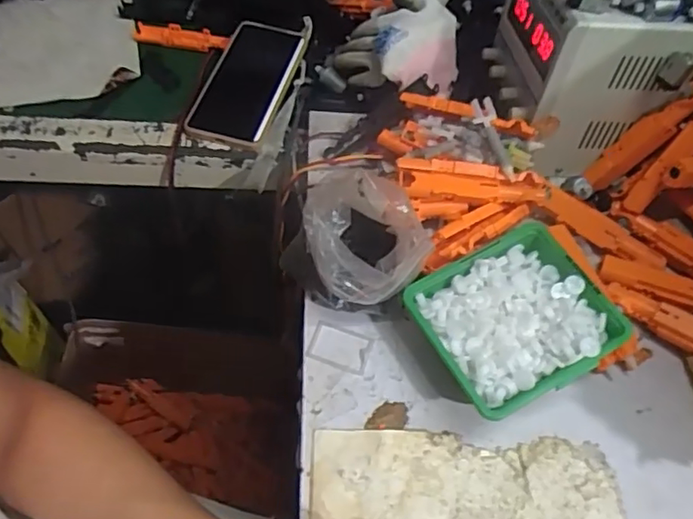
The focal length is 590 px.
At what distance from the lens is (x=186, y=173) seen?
22.29 inches

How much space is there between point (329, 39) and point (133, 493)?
0.50m

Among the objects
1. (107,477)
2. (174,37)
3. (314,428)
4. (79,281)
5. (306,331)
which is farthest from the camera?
(79,281)

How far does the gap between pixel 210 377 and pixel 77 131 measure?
526 mm

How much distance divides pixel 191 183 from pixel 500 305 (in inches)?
12.83

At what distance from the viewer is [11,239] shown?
34.90 inches

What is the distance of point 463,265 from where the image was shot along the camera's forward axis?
0.43 meters

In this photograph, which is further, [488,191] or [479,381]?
[488,191]

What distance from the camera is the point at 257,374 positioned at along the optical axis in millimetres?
942

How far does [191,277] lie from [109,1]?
1.700 feet

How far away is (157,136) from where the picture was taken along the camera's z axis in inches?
21.96

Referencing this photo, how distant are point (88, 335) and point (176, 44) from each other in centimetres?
45.3

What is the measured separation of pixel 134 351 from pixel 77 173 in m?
0.42

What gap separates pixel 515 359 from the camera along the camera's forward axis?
1.272 ft

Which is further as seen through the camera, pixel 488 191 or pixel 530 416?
pixel 488 191

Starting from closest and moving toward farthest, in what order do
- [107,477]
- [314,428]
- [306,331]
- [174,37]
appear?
[107,477] < [314,428] < [306,331] < [174,37]

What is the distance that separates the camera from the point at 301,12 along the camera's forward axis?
656 millimetres

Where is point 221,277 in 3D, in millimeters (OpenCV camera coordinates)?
(-226, 32, 1060)

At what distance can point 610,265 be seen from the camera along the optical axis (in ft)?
1.57

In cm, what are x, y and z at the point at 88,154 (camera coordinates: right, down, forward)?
(-23.8, -9.7, 54.3)

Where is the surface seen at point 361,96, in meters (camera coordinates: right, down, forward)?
(0.016, -0.165, 0.595)

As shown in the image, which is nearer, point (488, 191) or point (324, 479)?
point (324, 479)

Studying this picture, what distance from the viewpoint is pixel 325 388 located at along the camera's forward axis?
42.2cm
